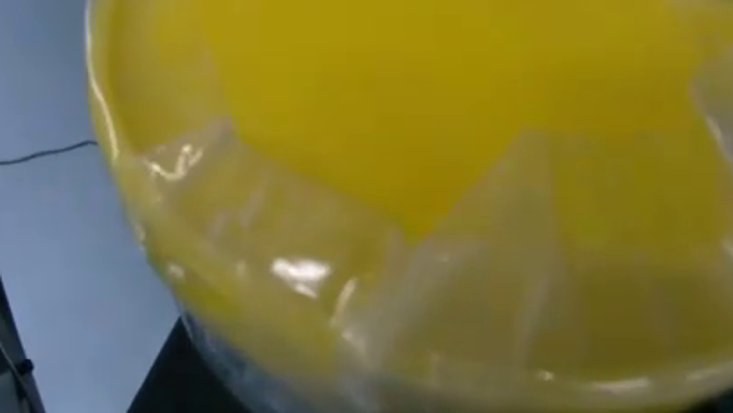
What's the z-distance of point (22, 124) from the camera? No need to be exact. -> Approximately 160 cm.
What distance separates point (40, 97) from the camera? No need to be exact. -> Approximately 165 cm.
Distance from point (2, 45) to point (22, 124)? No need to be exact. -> Approximately 38 cm.
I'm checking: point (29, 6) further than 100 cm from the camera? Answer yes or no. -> Yes.
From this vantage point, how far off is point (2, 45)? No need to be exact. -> Approximately 179 cm.
